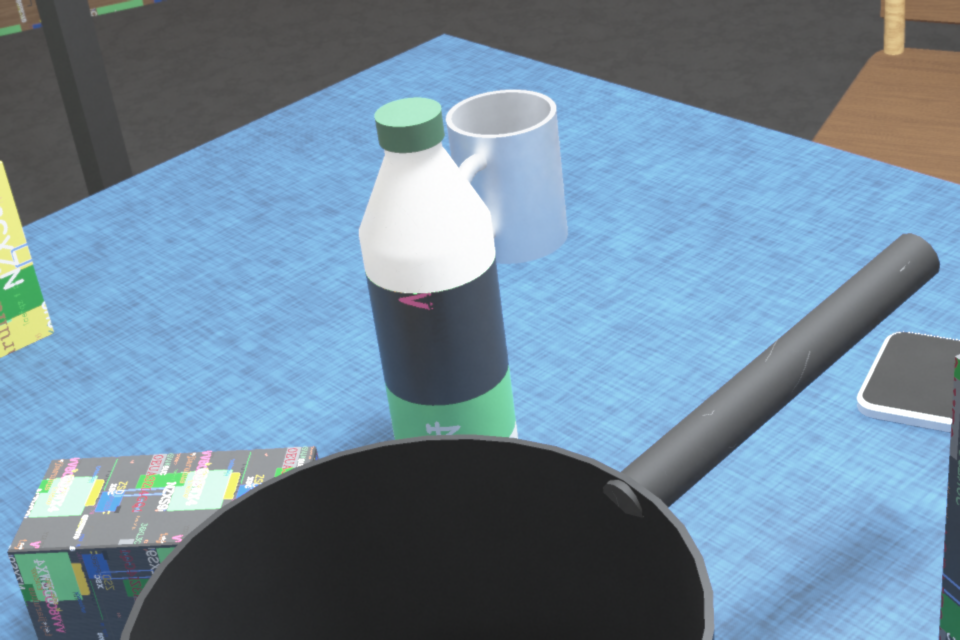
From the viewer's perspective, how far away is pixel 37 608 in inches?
25.89

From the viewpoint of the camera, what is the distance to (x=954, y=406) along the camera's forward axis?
0.522m

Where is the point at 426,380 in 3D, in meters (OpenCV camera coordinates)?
(-0.025, 0.028, 0.729)

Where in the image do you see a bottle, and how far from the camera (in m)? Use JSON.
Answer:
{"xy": [434, 285], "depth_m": 0.701}

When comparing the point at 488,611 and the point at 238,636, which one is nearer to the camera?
the point at 238,636

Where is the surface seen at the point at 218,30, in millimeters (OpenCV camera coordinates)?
(-660, -730, 3914)

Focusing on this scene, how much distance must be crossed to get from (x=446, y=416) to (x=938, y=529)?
231 millimetres

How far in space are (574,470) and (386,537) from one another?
8.8 centimetres

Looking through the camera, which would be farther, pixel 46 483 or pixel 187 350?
pixel 187 350

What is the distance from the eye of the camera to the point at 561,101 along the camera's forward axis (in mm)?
1133

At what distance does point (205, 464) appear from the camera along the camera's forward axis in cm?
67.7

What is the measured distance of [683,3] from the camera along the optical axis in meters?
3.713

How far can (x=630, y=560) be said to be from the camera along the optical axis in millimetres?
585

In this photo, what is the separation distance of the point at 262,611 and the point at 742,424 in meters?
0.200

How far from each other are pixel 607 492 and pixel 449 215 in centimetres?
17.3

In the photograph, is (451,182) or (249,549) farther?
(451,182)

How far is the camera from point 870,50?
3.358 meters

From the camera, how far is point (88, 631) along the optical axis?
66.3 cm
